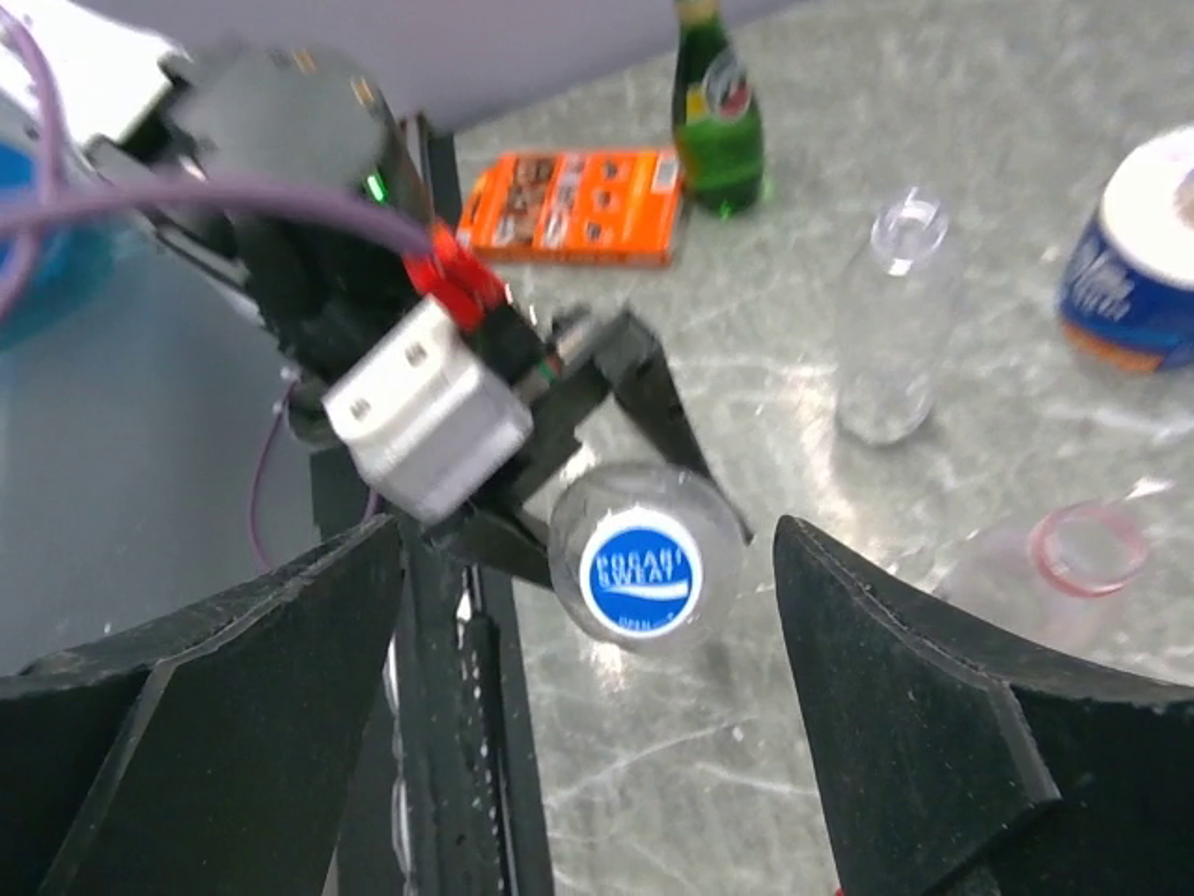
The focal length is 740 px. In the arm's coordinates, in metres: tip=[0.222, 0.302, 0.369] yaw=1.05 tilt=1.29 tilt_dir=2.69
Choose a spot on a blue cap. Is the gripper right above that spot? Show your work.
Blue cap: at (640, 570)
Where the gripper would land: (616, 565)
Error right in the picture ≈ 0.005 m
Error up in the picture ≈ -0.001 m
Picture right, in the arm's axes = (cos(yaw), sin(yaw)) = (cos(1.05), sin(1.05)) = (0.498, 0.867)
Picture up, in the arm's axes = (-sin(yaw), cos(yaw)) = (-0.867, 0.498)
Move = error right × picture right + error up × picture up = 0.005 × (0.498, 0.867) + (-0.001) × (-0.867, 0.498) = (0.003, 0.004) m
Goal = tip + move = (0.222, 0.302) + (0.003, 0.004) = (0.225, 0.306) m
Distance to move = √(0.003² + 0.004²) = 0.005 m
Lined up (within 0.02 m)? 0.005 < 0.02, so yes
